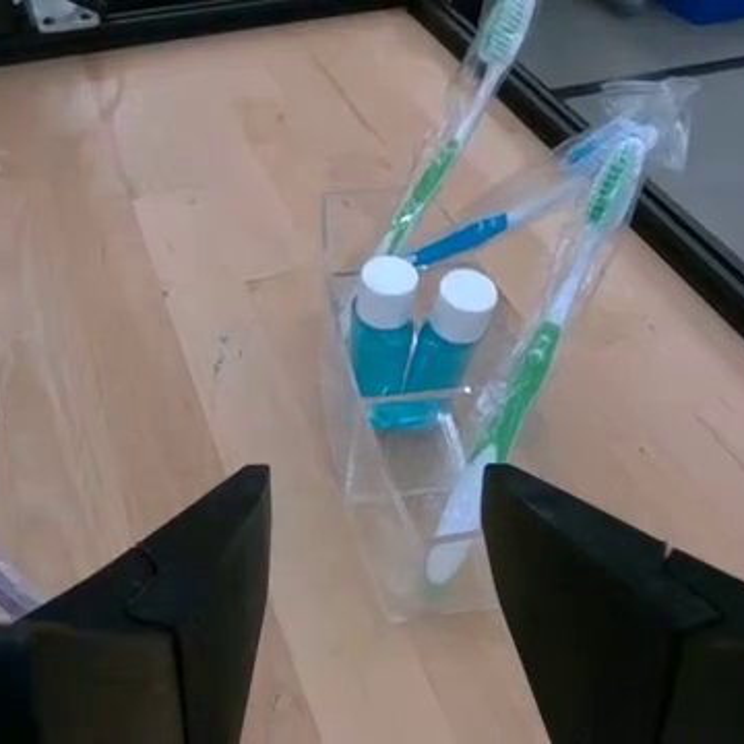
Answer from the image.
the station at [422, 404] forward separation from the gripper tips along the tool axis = 17.2 centimeters.
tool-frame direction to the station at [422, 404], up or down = Down.
